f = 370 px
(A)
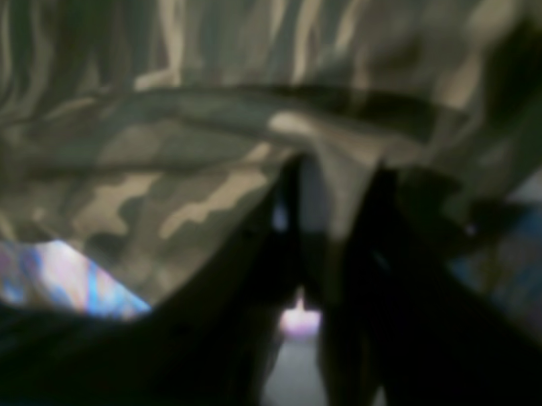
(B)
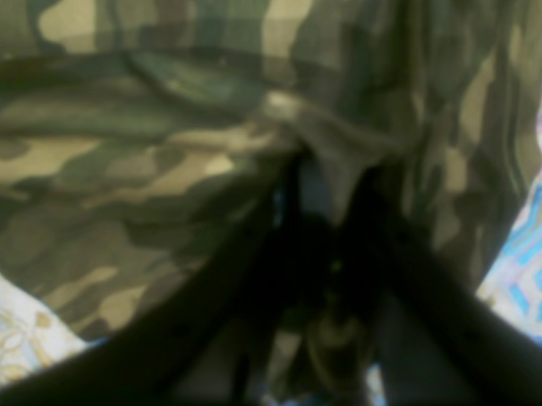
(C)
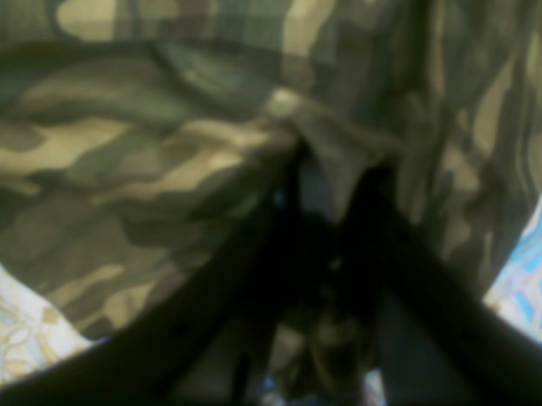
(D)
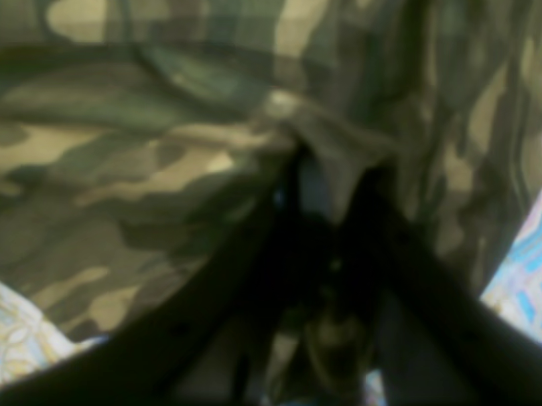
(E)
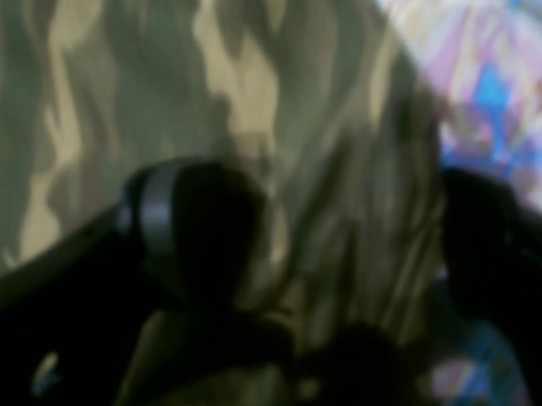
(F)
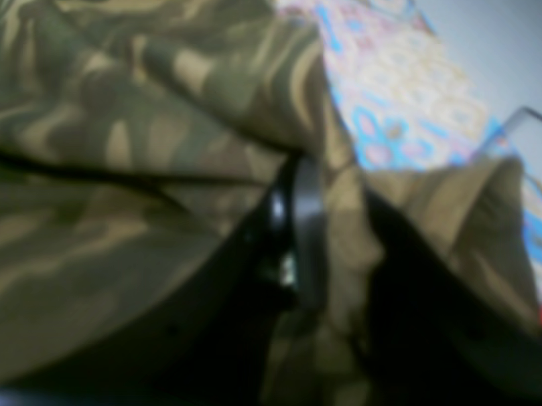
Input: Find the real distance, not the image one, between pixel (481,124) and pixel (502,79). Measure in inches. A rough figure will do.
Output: Straight line: 2 inches.
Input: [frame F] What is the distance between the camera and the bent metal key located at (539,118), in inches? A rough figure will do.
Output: Depth: 8 inches.
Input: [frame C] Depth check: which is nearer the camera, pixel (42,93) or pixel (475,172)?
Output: Pixel (42,93), it seems.
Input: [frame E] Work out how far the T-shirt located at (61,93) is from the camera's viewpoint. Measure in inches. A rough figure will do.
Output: Close to 5 inches.
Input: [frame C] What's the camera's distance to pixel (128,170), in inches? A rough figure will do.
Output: 5 inches, roughly.
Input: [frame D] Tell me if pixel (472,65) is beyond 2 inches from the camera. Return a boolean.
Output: true
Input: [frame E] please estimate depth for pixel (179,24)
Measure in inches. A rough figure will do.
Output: 4 inches from the camera.
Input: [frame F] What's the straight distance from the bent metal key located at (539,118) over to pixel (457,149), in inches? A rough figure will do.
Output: It's about 3 inches.
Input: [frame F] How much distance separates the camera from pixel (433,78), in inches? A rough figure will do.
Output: Pixel (433,78) sits about 9 inches away.
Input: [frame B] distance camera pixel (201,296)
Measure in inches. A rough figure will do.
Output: 3 inches or so.
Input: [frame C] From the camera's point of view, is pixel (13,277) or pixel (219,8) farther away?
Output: Pixel (13,277) sits farther back.
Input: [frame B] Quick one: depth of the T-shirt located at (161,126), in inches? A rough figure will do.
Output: The camera is 5 inches from the T-shirt located at (161,126).
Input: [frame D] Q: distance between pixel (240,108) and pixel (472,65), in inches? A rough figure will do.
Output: approx 4 inches
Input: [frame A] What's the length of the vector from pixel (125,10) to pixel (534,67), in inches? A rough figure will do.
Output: Around 7 inches, point to point.
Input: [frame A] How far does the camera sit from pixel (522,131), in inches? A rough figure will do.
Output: Around 5 inches.
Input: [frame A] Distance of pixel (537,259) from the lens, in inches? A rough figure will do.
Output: The camera is 5 inches from pixel (537,259).
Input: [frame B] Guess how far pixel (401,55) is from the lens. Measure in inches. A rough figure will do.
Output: It's 5 inches away.
